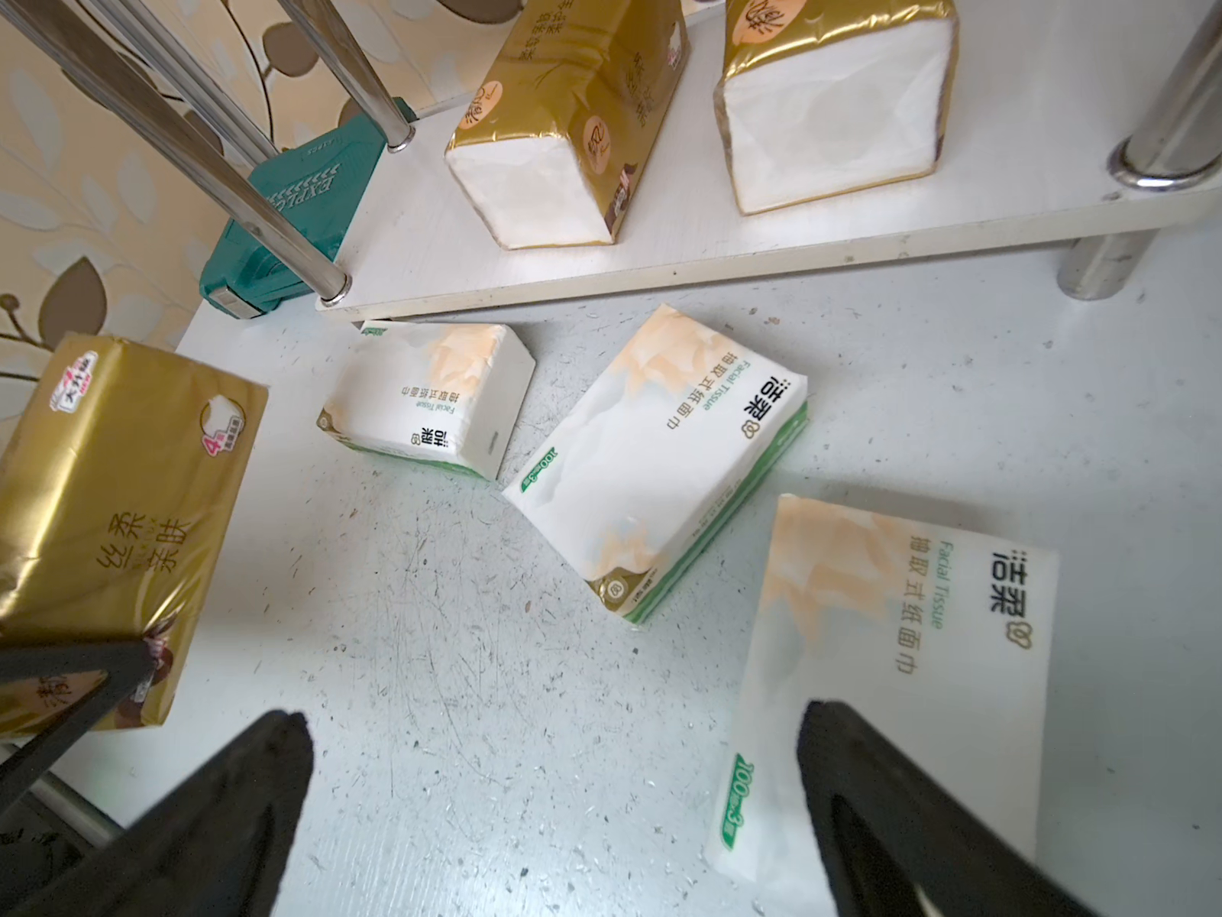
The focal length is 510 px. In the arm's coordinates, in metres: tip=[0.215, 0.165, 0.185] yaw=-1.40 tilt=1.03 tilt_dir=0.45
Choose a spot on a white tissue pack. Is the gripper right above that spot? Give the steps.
White tissue pack: pixel (906, 616)
Going straight down, the gripper lands at: (709, 751)
Gap right in the picture ≈ 0.083 m
Gap up in the picture ≈ 0.039 m
Picture right, in the arm's axes = (cos(yaw), sin(yaw)) = (cos(-1.40), sin(-1.40)) = (0.170, -0.985)
Picture up, in the arm's axes = (-sin(yaw), cos(yaw)) = (0.985, 0.170)
Move = gap right × picture right + gap up × picture up = 0.083 × (0.170, -0.985) + 0.039 × (0.985, 0.170) = (0.053, -0.075) m
Goal = tip + move = (0.215, 0.165) + (0.053, -0.075) = (0.268, 0.090) m
Length of the move = √(0.053² + (-0.075)²) = 0.092 m
Lined up (within 0.02 m)? 0.092 ≥ 0.02, so no
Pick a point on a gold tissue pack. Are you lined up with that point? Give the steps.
Gold tissue pack: pixel (91, 545)
Going straight down, the gripper lands at: (709, 751)
Gap right in the picture ≈ -0.212 m
Gap up in the picture ≈ 0.068 m
Picture right, in the arm's axes = (cos(yaw), sin(yaw)) = (cos(-1.40), sin(-1.40)) = (0.170, -0.985)
Picture up, in the arm's axes = (-sin(yaw), cos(yaw)) = (0.985, 0.170)
Move = gap right × picture right + gap up × picture up = -0.212 × (0.170, -0.985) + 0.068 × (0.985, 0.170) = (0.031, 0.220) m
Goal = tip + move = (0.215, 0.165) + (0.031, 0.220) = (0.246, 0.385) m
Length of the move = √(0.031² + 0.220²) = 0.222 m
Lined up (within 0.02 m)? 0.222 ≥ 0.02, so no
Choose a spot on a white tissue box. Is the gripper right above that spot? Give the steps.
White tissue box: pixel (427, 396)
Going straight down, the gripper lands at: (709, 751)
Gap right in the picture ≈ -0.140 m
Gap up in the picture ≈ 0.188 m
Picture right, in the arm's axes = (cos(yaw), sin(yaw)) = (cos(-1.40), sin(-1.40)) = (0.170, -0.985)
Picture up, in the arm's axes = (-sin(yaw), cos(yaw)) = (0.985, 0.170)
Move = gap right × picture right + gap up × picture up = -0.140 × (0.170, -0.985) + 0.188 × (0.985, 0.170) = (0.161, 0.170) m
Goal = tip + move = (0.215, 0.165) + (0.161, 0.170) = (0.376, 0.335) m
Length of the move = √(0.161² + 0.170²) = 0.234 m
Lined up (within 0.02 m)? 0.234 ≥ 0.02, so no
